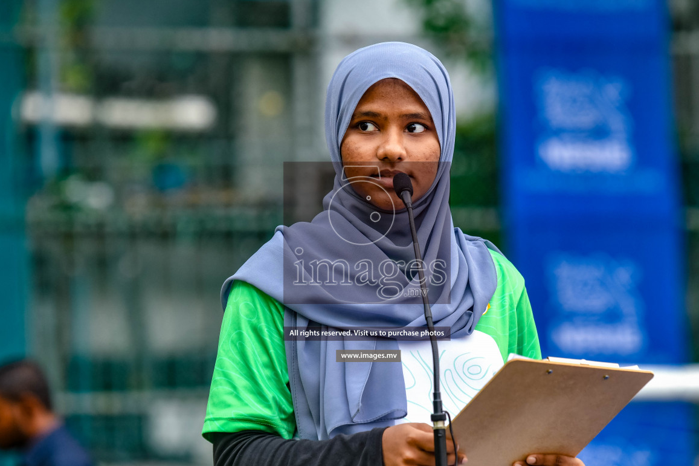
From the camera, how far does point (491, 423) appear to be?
3007 mm

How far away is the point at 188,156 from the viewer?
13571mm

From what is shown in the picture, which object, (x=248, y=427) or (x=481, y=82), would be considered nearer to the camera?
(x=248, y=427)

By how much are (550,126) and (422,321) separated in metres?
9.30

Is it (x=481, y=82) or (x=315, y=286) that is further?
(x=481, y=82)

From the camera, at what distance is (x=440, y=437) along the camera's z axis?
9.41 ft

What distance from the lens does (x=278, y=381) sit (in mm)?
3278

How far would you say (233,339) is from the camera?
129 inches

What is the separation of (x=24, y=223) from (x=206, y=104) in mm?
1472

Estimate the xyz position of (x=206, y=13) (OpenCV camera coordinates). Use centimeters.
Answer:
(-92, -142, 1386)

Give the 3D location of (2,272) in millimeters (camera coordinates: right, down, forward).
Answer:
(-2100, 242, 12984)

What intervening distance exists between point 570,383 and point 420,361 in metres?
0.34

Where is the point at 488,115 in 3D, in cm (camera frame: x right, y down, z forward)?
(88, -74, 1361)

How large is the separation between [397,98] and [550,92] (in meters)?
9.29

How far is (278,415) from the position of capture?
325 centimetres

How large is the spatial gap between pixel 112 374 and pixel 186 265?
2.86 ft

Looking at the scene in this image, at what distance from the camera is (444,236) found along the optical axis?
3454mm

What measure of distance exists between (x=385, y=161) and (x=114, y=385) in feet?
32.9

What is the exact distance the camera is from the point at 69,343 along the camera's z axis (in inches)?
520

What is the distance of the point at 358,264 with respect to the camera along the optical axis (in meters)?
3.32
